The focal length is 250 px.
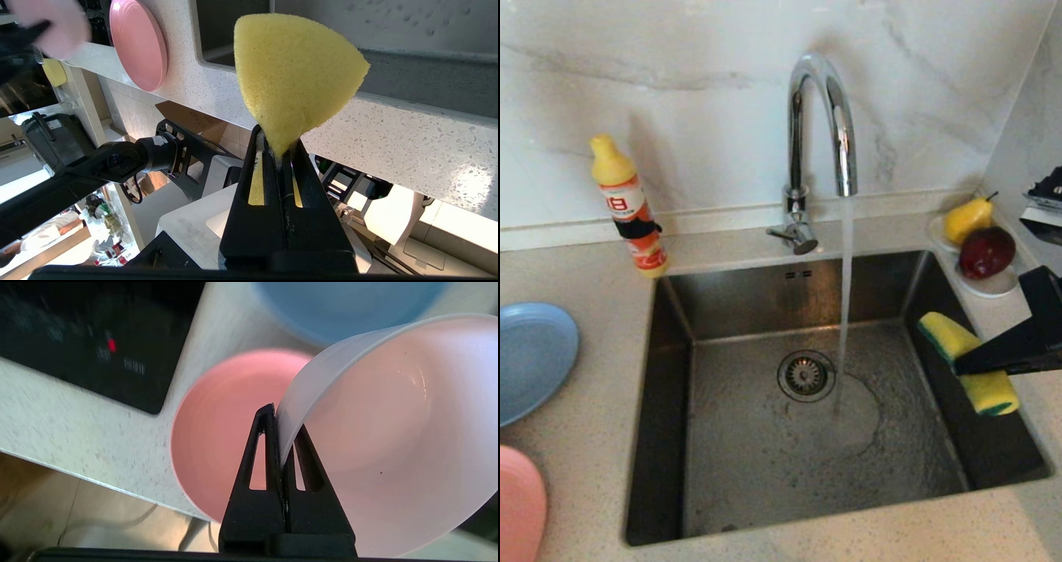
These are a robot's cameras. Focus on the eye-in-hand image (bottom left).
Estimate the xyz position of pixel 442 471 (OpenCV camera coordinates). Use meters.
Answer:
(0.128, 0.031, 0.167)

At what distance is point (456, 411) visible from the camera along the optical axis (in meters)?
0.158

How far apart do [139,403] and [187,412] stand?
6.0cm

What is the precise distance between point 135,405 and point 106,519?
1.232 metres

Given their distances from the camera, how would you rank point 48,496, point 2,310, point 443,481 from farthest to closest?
point 48,496
point 2,310
point 443,481

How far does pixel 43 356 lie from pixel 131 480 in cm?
16.1

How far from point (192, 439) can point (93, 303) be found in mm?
169

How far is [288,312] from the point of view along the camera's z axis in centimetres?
24.9

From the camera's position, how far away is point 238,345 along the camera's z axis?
0.266 m

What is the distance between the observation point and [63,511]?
1.161m

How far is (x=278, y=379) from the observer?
0.273 metres

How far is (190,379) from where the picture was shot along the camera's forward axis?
0.886ft

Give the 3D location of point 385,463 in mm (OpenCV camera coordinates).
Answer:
(98, 28, 184)

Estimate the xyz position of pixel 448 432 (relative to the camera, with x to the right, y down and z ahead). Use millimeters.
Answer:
(127, 5, 160)

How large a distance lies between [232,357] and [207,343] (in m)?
0.030

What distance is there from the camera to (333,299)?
255 millimetres

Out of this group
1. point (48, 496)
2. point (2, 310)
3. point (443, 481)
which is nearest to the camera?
point (443, 481)

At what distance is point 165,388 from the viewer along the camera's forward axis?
27.1cm

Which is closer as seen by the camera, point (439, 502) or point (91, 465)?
point (439, 502)

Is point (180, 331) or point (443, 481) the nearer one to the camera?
point (443, 481)

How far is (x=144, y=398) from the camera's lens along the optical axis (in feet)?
0.901

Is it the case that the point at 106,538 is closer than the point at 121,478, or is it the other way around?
the point at 121,478

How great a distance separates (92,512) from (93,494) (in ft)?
0.303
